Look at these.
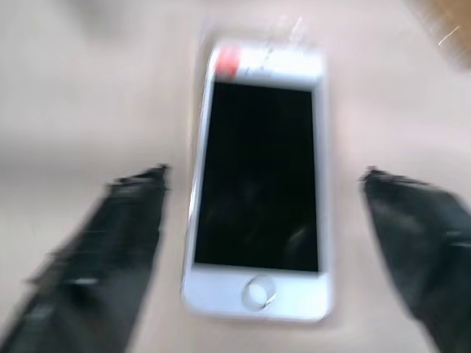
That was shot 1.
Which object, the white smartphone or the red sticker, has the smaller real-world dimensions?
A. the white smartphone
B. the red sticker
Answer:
B.
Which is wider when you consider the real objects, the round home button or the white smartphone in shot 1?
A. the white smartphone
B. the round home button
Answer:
A.
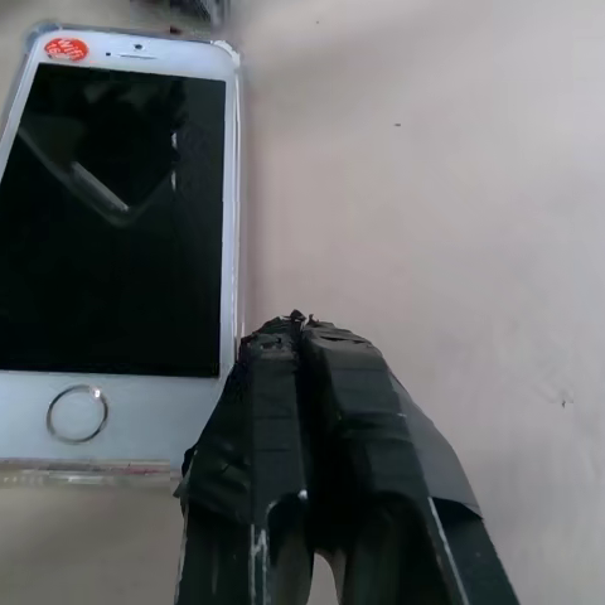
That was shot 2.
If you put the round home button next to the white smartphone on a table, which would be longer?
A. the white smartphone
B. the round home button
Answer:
A.
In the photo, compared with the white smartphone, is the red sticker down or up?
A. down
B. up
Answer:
B.
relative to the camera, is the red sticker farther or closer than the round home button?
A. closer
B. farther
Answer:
B.
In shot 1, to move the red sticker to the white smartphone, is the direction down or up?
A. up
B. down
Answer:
B.
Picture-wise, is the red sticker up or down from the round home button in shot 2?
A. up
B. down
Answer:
A.
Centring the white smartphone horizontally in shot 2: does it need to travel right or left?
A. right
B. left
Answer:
A.
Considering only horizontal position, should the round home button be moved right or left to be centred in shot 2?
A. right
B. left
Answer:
A.
